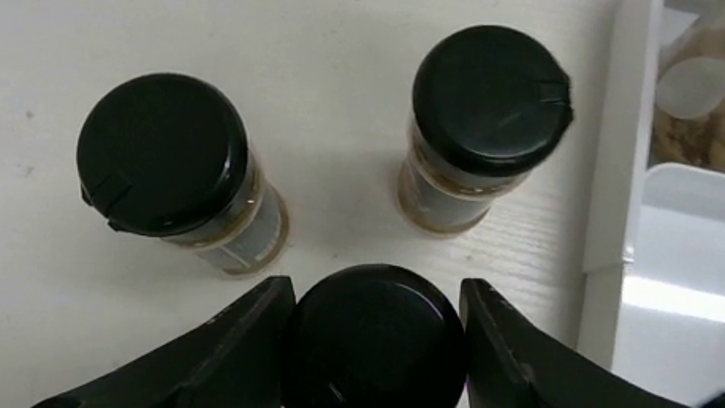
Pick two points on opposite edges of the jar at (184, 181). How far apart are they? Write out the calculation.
Physical span ≈ 3.9 cm
Edges: (162, 239), (220, 92)
Apparent span = √((220 - 162)² + (239 - 92)²) = 158 px
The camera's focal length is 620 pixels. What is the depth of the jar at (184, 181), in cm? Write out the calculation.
Depth = focal length · physical span / apparent span = 620 · 3.9 / 158 = 15.3 cm
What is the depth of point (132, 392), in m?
0.079
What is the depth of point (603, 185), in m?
0.247
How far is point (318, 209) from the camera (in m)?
0.253
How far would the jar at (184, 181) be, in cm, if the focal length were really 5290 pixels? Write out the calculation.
Depth = focal length · physical span / apparent span = 5290 · 3.9 / 158 = 130.6 cm
